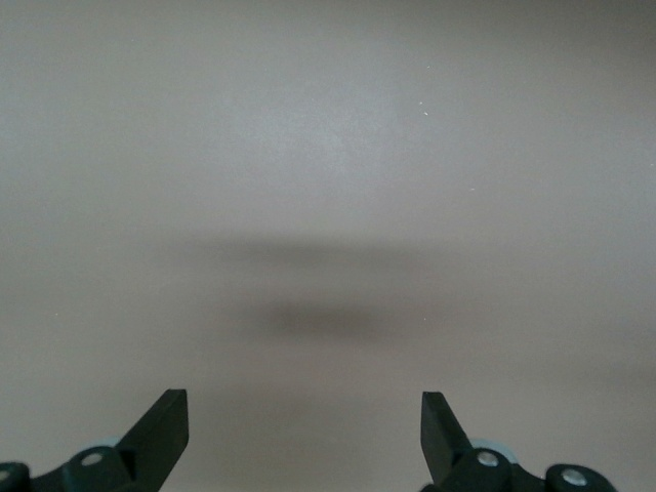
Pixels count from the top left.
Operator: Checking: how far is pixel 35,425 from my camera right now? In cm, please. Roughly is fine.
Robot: 49 cm
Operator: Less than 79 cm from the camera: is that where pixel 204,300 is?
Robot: yes
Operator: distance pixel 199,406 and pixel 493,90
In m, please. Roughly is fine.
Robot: 0.51 m
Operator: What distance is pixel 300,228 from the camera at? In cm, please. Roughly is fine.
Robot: 45 cm
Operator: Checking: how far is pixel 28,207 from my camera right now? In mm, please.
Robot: 446 mm
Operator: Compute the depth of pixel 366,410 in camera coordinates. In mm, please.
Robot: 490 mm
